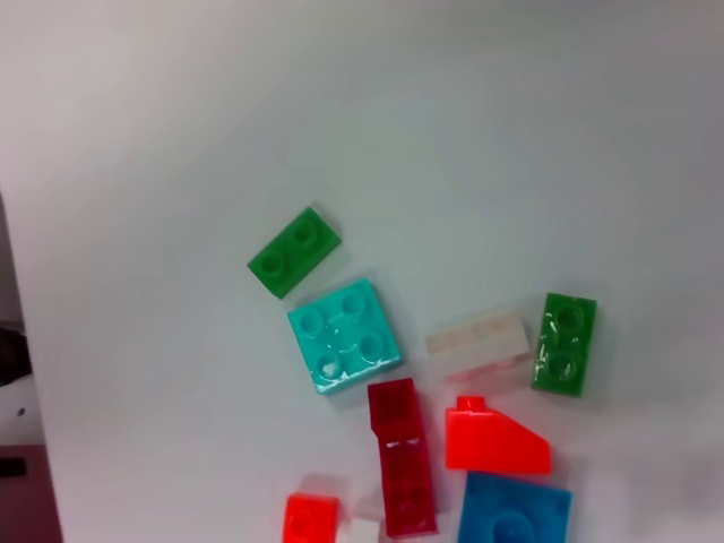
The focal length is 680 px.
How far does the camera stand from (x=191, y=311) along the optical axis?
0.256 m

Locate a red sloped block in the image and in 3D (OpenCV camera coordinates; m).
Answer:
[494, 437], at (0.039, 0.050, 0.215)

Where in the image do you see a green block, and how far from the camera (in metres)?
(295, 252), 0.244 metres

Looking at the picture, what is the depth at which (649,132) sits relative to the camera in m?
0.237

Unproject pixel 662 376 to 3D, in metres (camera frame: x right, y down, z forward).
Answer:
(0.094, 0.032, 0.221)

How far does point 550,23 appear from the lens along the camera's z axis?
0.253m

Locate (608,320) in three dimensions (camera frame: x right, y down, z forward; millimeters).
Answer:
(79, 15, 227)

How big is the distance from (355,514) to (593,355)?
0.310 ft

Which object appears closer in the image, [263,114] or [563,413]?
[563,413]

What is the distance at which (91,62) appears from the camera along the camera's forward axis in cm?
28.7

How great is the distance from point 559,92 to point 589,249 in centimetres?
5.9

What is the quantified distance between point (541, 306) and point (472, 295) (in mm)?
23

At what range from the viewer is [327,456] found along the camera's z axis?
23.5cm

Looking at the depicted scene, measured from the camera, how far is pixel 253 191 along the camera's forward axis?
10.28 inches

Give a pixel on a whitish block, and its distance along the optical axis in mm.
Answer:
(477, 343), 221 mm

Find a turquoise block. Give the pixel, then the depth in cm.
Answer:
[345, 335], 23.3 cm

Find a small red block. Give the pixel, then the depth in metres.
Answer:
[311,519], 0.223 metres

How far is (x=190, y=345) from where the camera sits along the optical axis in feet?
0.830

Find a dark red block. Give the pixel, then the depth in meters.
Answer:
[402,456], 0.222 meters

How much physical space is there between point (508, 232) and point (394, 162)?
0.162 feet

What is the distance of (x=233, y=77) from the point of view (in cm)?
27.3

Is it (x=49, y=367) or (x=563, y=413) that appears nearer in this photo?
(x=563, y=413)
